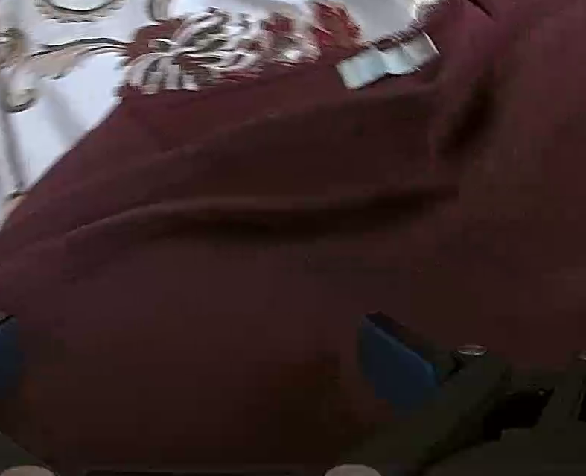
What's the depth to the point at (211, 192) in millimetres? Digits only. 212
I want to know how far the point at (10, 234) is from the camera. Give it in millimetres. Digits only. 198
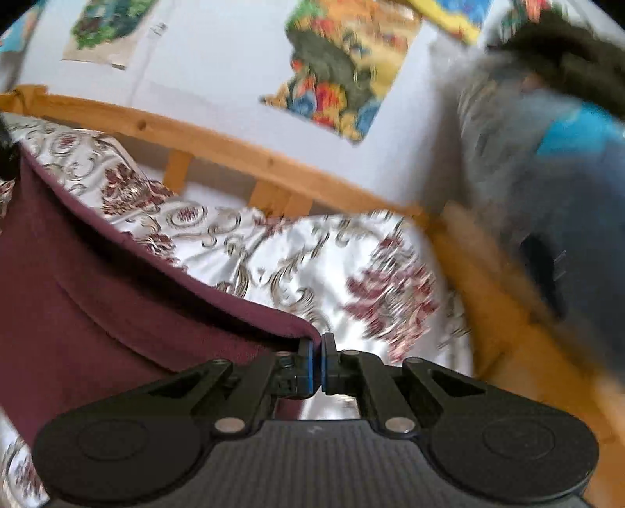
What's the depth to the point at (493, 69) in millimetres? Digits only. 358
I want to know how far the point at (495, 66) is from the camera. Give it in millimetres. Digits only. 357
